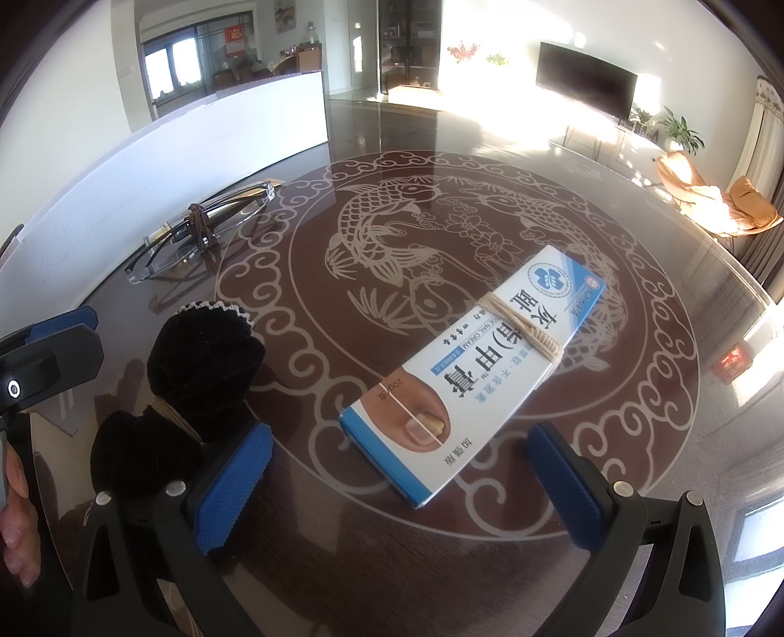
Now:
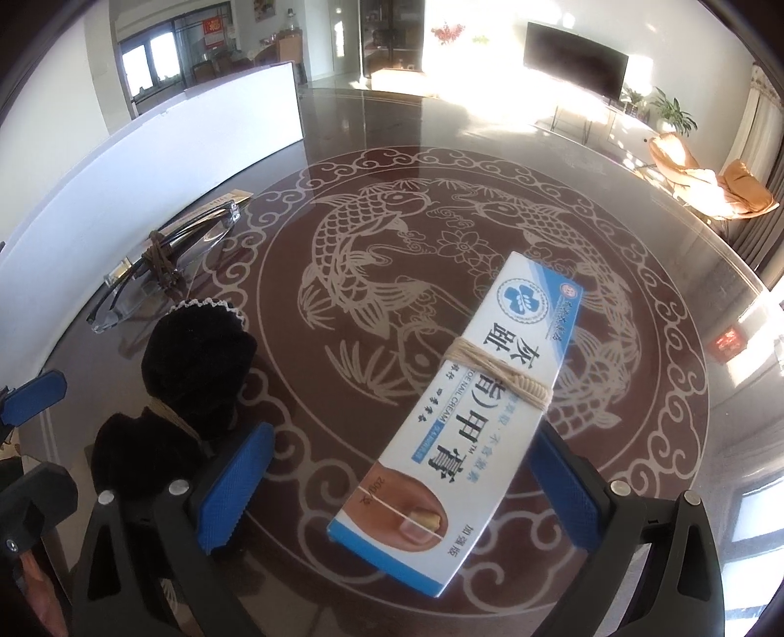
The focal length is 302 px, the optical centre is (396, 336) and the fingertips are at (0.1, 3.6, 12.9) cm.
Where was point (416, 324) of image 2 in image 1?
[425, 277]
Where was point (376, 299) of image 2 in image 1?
[392, 259]
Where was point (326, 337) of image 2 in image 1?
[348, 284]
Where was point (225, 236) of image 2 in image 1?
[259, 212]
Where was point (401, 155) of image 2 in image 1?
[416, 157]
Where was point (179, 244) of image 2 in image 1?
[216, 216]
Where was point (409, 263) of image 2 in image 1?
[421, 235]
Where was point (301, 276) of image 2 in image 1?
[328, 242]
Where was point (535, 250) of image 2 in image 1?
[530, 231]
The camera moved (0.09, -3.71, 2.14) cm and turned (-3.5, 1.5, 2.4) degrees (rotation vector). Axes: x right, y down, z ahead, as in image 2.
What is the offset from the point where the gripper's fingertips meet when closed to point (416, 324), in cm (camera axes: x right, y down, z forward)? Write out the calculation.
Match in image 1: (425, 277)
Lens distortion: small
Without the rotation = (425, 277) rotated by (3.5, -1.5, -2.4) degrees = (414, 257)
Shift in y = 257 - 324 = -67 px
Pixels from centre = 257 - 336 = -79 px
Depth = (focal length * move down - pixels from centre * move ahead) / shift = (302 * (-3.71) - (-79) * 2.14) / (-67) = (-1120.42 - (-169.06)) / (-67) = -951.36 / (-67) = 14.2 cm
Right of the camera = (x - centre x) * depth / focal length = (416 - 396) * 14.2 / 302 = 0.9 cm
Down from the camera = (y - centre y) * depth / focal length = (324 - 336) * 14.2 / 302 = -0.6 cm
From the fingertips = (right, down, depth) - fingertips = (0.9, -0.6, 14.2) - (0.1, 3.6, 12.9) = (0.8, -4.2, 1.3) cm
Would the fingertips close on that exact spot? no
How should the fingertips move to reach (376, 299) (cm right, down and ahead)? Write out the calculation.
Match in image 1: (392, 259)
Lens distortion: small
Without the rotation = (392, 259) rotated by (3.5, -1.5, -2.4) degrees = (380, 239)
Shift in y = 239 - 299 = -60 px
Pixels from centre = 239 - 336 = -97 px
Depth = (focal length * move down - pixels from centre * move ahead) / shift = (302 * (-3.71) - (-97) * 2.14) / (-60) = (-1120.42 - (-207.58)) / (-60) = -912.84 / (-60) = 15.2 cm
Right of the camera = (x - centre x) * depth / focal length = (376 - 396) * 15.2 / 302 = -1.0 cm
Down from the camera = (y - centre y) * depth / focal length = (299 - 336) * 15.2 / 302 = -1.9 cm
From the fingertips = (right, down, depth) - fingertips = (-1.0, -1.9, 15.2) - (0.1, 3.6, 12.9) = (-1.1, -5.5, 2.3) cm
Would the fingertips close on that exact spot? no
